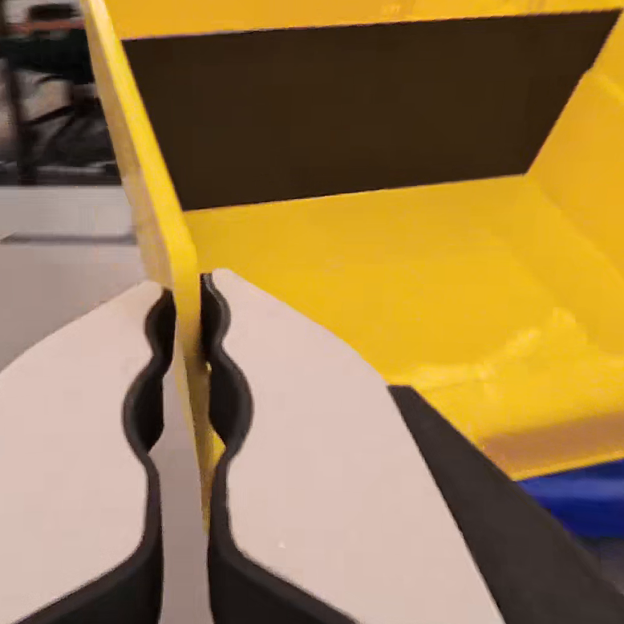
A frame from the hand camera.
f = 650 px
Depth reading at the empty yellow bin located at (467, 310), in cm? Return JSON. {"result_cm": 25.1}
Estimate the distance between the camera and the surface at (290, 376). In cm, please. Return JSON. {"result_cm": 9.8}
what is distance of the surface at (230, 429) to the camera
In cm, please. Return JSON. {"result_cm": 10.2}
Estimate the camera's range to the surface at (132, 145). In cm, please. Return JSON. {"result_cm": 14.3}
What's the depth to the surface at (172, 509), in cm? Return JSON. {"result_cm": 38.8}
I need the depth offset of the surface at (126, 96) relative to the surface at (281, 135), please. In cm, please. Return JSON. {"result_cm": -9.8}
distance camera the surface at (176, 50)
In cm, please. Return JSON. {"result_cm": 21.0}
